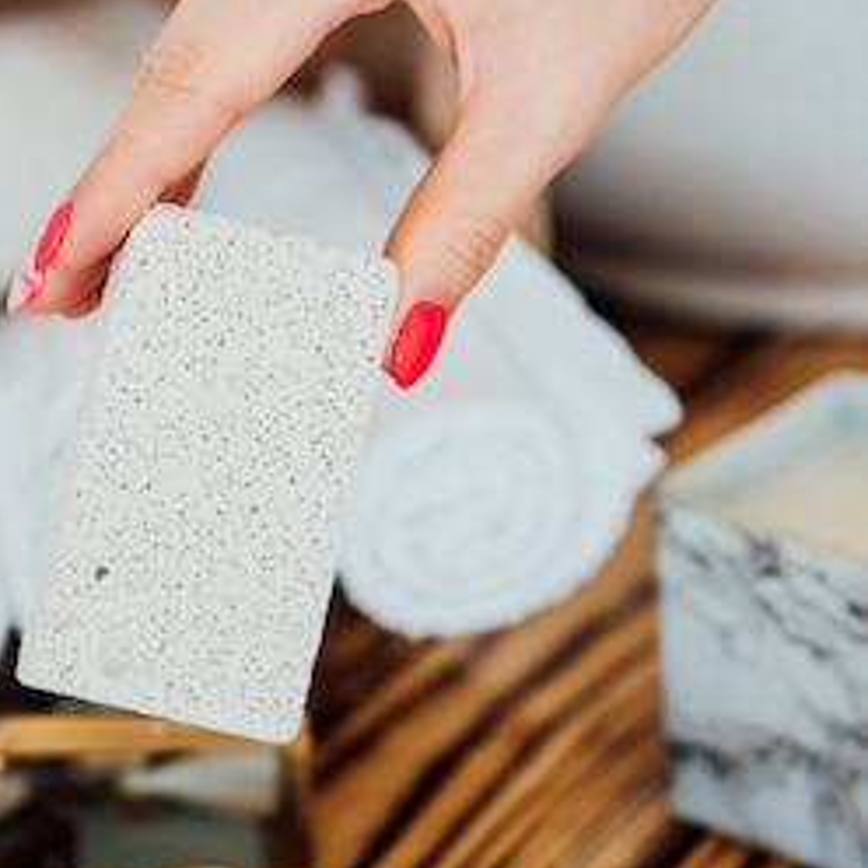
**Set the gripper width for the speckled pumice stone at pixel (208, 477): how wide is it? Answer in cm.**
4.8 cm

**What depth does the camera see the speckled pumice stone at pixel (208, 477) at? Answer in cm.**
61.3 cm

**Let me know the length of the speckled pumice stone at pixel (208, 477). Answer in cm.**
8.7 cm

